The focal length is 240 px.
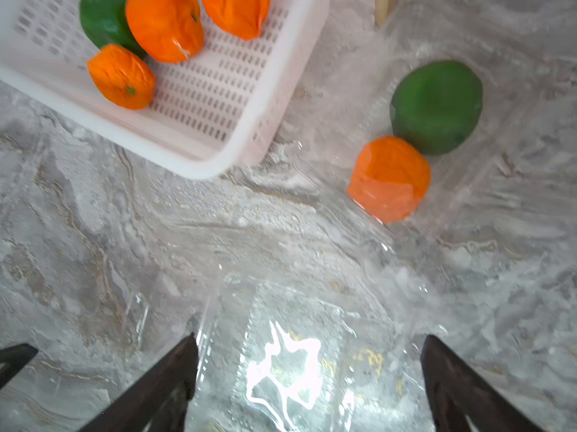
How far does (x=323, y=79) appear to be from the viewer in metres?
0.27

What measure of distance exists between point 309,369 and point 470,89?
0.27m

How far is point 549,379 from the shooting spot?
0.18 m

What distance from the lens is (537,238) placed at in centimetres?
19.5

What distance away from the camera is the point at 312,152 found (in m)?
0.27

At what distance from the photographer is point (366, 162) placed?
190 millimetres

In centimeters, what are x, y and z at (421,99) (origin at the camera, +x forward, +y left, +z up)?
(18.7, -10.7, 8.8)

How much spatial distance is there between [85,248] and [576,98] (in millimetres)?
571

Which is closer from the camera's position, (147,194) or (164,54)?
(164,54)

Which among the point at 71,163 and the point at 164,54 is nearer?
the point at 164,54

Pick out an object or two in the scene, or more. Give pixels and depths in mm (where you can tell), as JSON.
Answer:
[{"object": "white basket", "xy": [199, 164], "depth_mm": 181}, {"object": "clear container", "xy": [495, 160]}]

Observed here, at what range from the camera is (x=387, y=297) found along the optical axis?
227 mm

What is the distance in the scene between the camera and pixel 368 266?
0.24m

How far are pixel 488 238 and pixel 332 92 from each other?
8.19 inches

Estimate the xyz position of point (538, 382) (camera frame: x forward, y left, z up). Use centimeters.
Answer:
(18.5, -20.4, -12.7)

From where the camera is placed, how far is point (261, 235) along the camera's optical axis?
275 millimetres

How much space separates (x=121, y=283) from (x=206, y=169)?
238 mm
